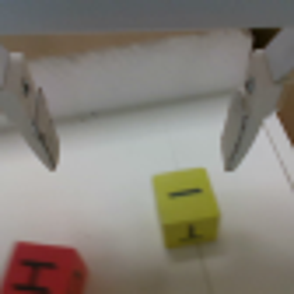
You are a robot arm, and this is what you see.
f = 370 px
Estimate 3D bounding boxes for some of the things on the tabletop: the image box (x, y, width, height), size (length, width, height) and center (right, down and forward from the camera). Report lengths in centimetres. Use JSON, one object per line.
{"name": "yellow cube", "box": [154, 168, 66, 80], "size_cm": [3.5, 3.5, 3.7], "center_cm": [2.4, 4.0, 23.2]}

